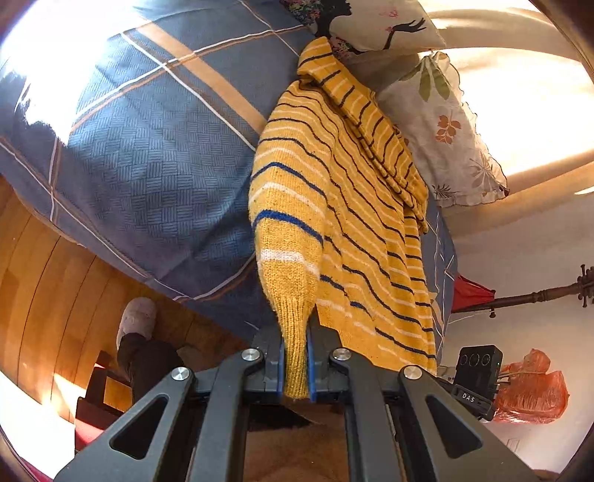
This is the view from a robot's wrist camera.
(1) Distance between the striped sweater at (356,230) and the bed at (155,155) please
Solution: ~8.5 in
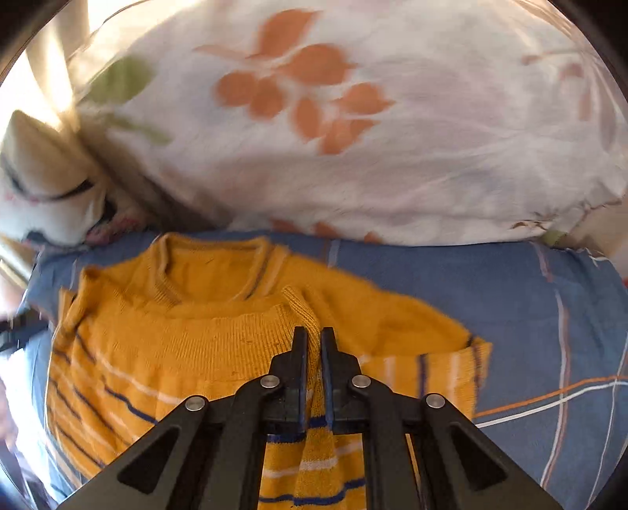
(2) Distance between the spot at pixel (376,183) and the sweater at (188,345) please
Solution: ~6.6 in
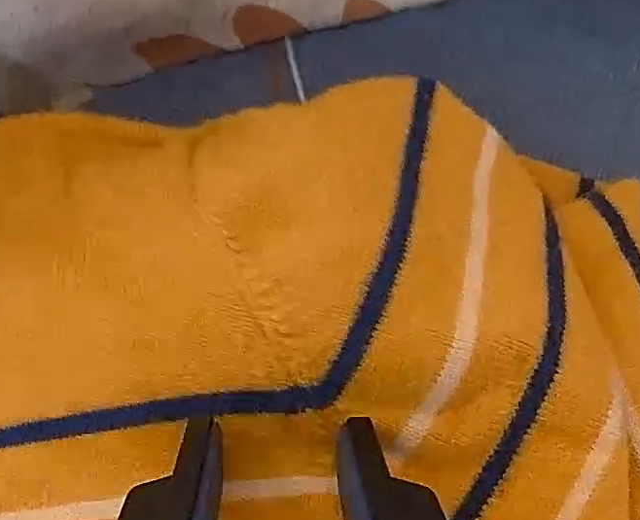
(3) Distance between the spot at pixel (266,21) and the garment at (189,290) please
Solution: ~5.4 in
